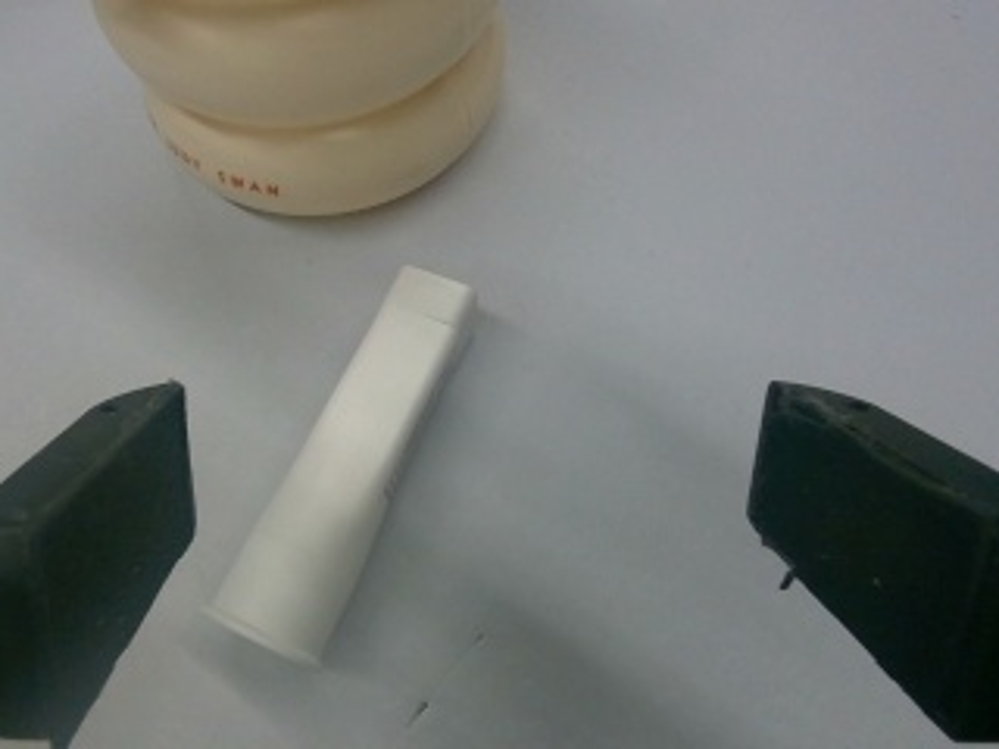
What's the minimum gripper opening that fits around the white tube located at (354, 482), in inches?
roughly 0.8 inches
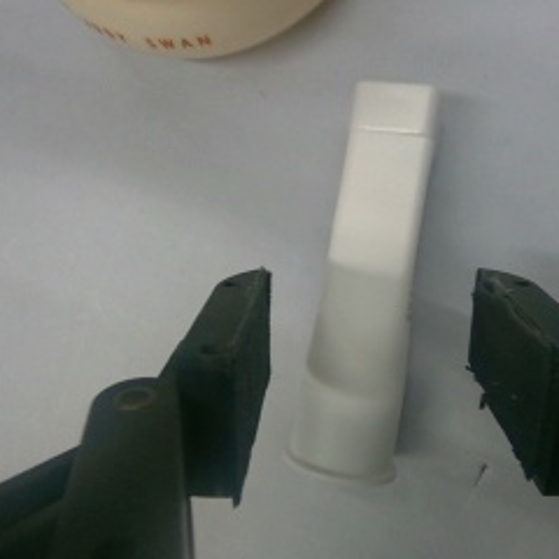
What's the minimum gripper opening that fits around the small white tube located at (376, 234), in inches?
roughly 0.8 inches
